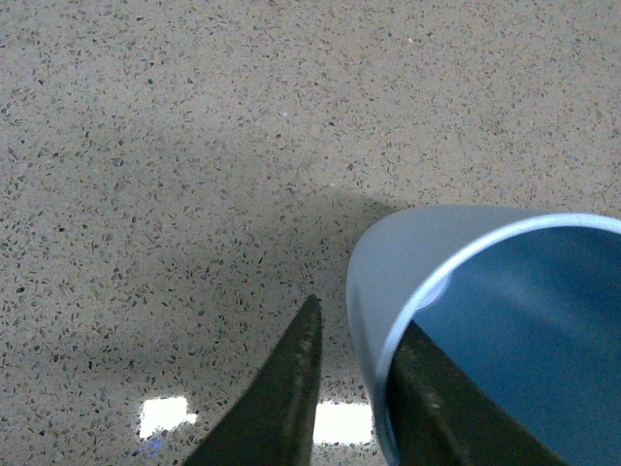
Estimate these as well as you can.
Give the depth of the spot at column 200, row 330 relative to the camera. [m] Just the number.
0.168
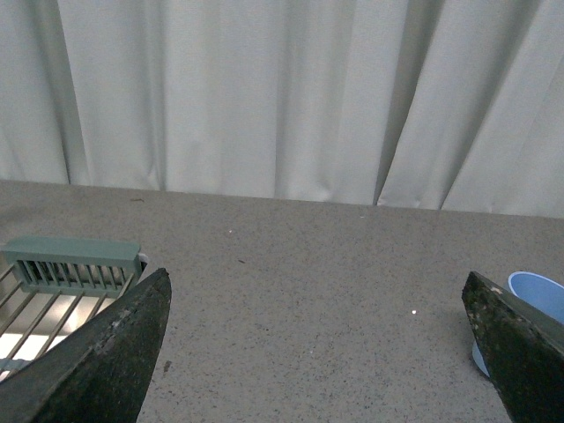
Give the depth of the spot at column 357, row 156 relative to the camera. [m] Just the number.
0.609
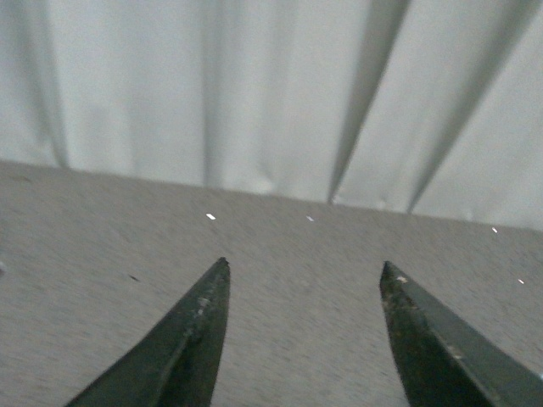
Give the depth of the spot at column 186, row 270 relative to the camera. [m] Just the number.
0.379
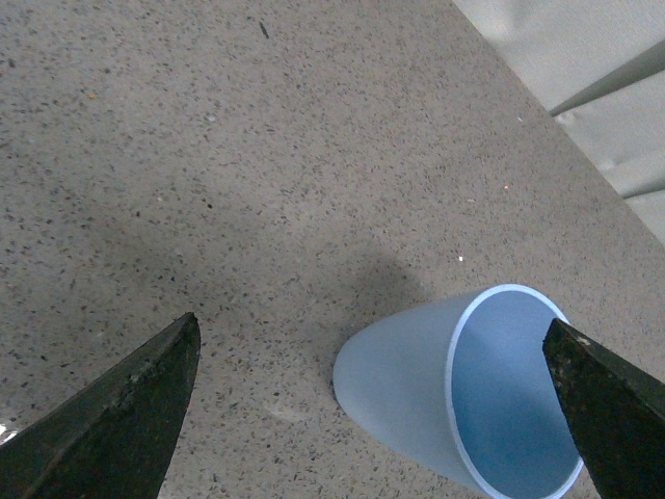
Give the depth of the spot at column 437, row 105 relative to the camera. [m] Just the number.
0.321
